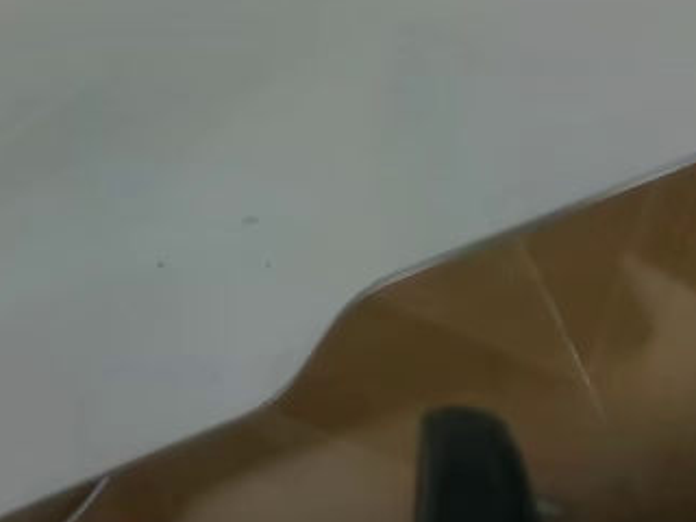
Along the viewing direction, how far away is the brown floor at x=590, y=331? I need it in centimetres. approximately 136.3 centimetres
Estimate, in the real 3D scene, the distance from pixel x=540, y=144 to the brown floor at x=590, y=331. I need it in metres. approximately 0.914 metres
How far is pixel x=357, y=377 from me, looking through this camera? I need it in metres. approximately 1.316 metres
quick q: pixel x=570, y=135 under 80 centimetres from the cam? yes
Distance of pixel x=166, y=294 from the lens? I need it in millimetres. approximately 449 millimetres
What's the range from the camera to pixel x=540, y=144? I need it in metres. approximately 0.473 metres
